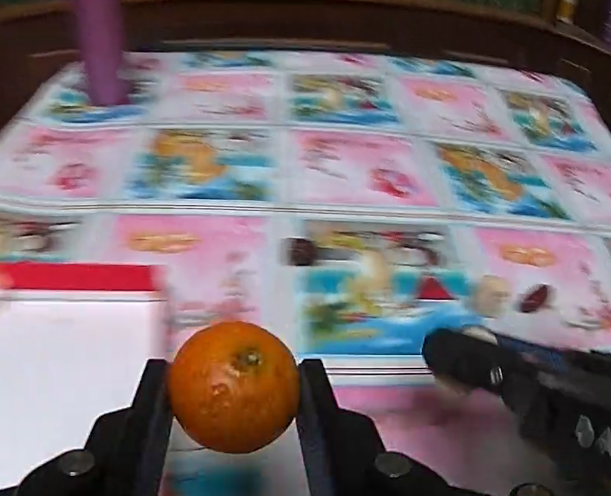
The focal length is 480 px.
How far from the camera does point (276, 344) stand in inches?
4.34

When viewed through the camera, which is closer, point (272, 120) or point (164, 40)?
point (272, 120)

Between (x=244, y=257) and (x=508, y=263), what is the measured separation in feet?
0.67

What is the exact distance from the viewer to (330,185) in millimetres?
412

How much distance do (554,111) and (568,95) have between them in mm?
71

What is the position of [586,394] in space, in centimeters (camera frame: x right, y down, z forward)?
(7.9, 3.9, 11.1)

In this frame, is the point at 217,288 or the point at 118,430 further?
the point at 217,288

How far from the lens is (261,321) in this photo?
29.2cm

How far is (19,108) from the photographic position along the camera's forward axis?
1286 mm

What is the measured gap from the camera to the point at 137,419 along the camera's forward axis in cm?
8.8

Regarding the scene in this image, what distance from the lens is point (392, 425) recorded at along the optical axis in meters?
0.24

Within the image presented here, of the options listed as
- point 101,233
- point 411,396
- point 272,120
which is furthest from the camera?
point 272,120

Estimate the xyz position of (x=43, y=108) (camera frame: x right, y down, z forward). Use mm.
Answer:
(-302, -167, 483)

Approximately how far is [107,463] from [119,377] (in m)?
0.19

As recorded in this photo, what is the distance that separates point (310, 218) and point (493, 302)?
0.502 feet

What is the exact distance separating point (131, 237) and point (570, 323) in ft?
1.09

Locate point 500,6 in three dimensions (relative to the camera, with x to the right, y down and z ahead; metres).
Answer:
(0.642, -0.752, 1.291)

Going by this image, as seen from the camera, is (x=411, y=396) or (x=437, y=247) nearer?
(x=411, y=396)

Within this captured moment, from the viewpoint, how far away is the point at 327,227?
36.6 cm

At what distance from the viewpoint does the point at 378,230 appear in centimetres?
36.8

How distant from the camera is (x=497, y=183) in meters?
0.45

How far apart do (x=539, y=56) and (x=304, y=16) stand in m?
0.77

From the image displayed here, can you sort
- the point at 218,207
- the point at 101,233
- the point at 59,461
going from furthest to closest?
the point at 218,207, the point at 101,233, the point at 59,461
